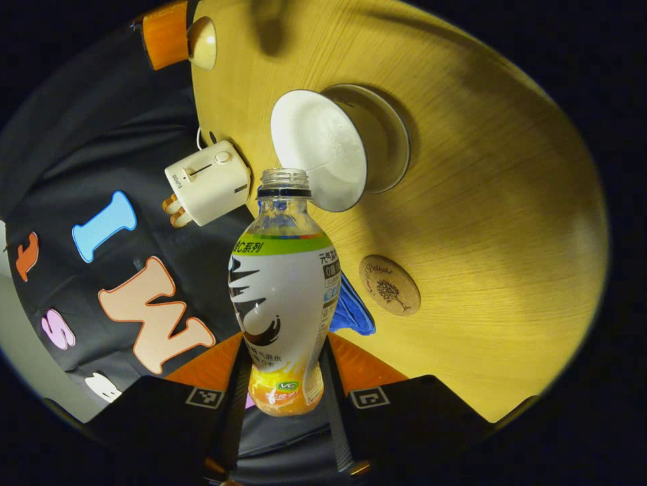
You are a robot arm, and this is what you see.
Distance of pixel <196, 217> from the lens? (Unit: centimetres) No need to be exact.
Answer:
40
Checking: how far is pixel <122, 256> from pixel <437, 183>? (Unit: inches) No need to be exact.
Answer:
31
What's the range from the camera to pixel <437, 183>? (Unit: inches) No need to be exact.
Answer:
5
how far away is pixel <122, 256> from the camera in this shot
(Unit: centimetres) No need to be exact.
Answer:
47
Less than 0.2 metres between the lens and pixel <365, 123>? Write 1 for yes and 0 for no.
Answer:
1
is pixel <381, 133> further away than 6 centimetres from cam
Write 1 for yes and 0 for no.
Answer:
1
